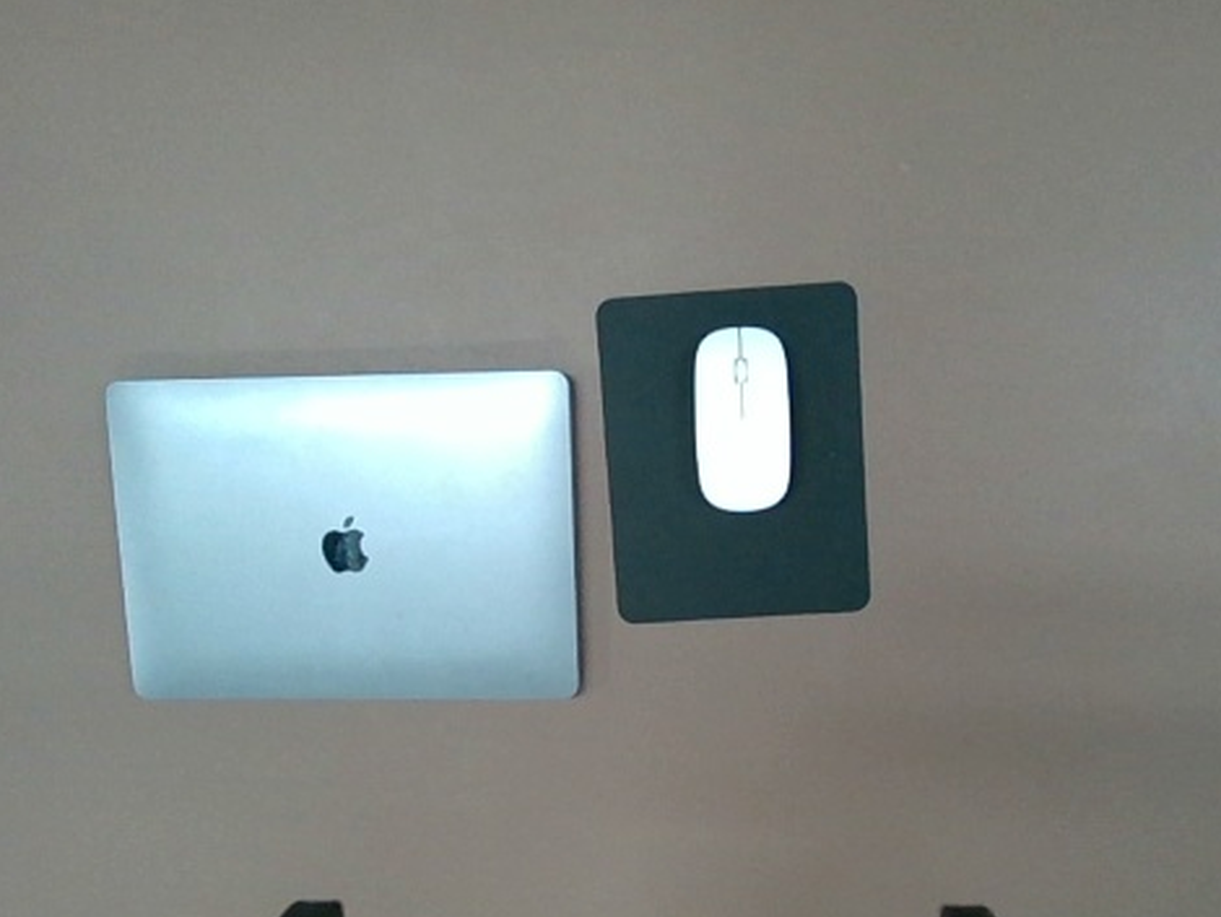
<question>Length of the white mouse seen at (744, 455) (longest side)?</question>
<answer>11 cm.</answer>
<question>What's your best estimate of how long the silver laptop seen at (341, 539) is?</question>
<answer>30 cm.</answer>
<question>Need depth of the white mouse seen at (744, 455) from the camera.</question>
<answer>63 cm.</answer>
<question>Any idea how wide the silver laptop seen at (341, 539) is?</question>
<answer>21 cm.</answer>
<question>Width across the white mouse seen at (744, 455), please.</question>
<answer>6 cm.</answer>
